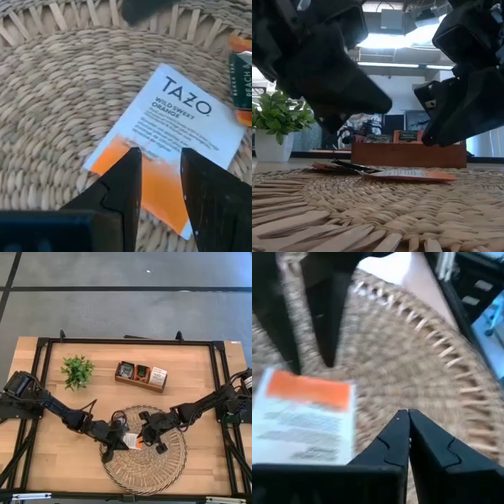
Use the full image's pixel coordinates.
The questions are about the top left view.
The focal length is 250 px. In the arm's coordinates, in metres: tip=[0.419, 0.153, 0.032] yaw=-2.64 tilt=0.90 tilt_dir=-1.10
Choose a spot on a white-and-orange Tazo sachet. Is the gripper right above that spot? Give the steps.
White-and-orange Tazo sachet: at (169, 139)
Where the gripper would land: (151, 184)
Offset right in the image ≈ 0.011 m
Offset up in the image ≈ 0.026 m
Image right, in the arm's axes = (cos(yaw), sin(yaw)) = (cos(-2.64), sin(-2.64)) = (-0.877, -0.481)
Image up, in the arm's axes = (-sin(yaw), cos(yaw)) = (0.481, -0.877)
Move = offset right × image right + offset up × image up = 0.011 × (-0.877, -0.481) + 0.026 × (0.481, -0.877) = (0.003, -0.028) m
Target = tip + move = (0.419, 0.153) + (0.003, -0.028) = (0.422, 0.125) m
Length of the move = √(0.003² + (-0.028)²) = 0.028 m
Lined up (within 0.02 m)? 0.028 ≥ 0.02, so no
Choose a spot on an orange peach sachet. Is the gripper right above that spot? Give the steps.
Orange peach sachet: at (245, 84)
Where the gripper would land: (151, 184)
Offset right in the image ≈ 0.062 m
Offset up in the image ≈ 0.063 m
Image right, in the arm's axes = (cos(yaw), sin(yaw)) = (cos(-2.64), sin(-2.64)) = (-0.877, -0.481)
Image up, in the arm's axes = (-sin(yaw), cos(yaw)) = (0.481, -0.877)
Move = offset right × image right + offset up × image up = 0.062 × (-0.877, -0.481) + 0.063 × (0.481, -0.877) = (-0.024, -0.085) m
Target = tip + move = (0.419, 0.153) + (-0.024, -0.085) = (0.395, 0.068) m
Length of the move = √((-0.024)² + (-0.085)²) = 0.088 m
Lined up (within 0.02 m)? 0.088 ≥ 0.02, so no
